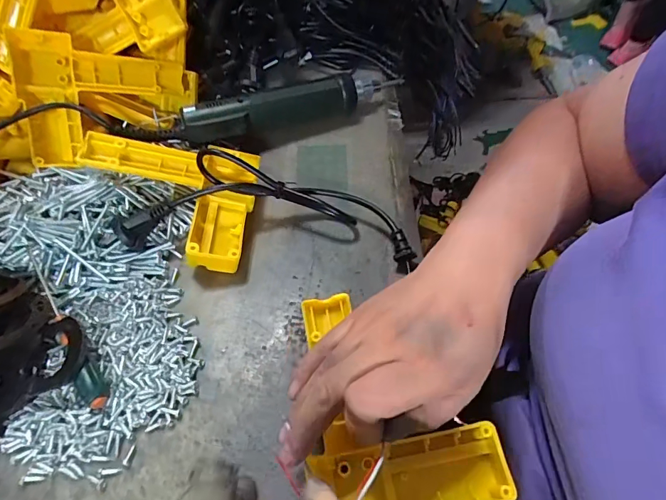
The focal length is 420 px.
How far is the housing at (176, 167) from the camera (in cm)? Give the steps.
Edge pixels: (77, 156), (253, 181)
Real span ≈ 15.4 cm
Span in the image = sqrt((253 - 77)^2 + (181 - 156)^2) = 178 px
Depth = focal length * real span / span in the image = 420 * 15.4 / 178 = 36.3 cm
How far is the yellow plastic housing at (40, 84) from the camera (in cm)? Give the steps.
Edge pixels: (37, 29), (54, 165)
Real span ≈ 12.4 cm
Span in the image = sqrt((54 - 37)^2 + (165 - 29)^2) = 137 px
Depth = focal length * real span / span in the image = 420 * 12.4 / 137 = 38.0 cm
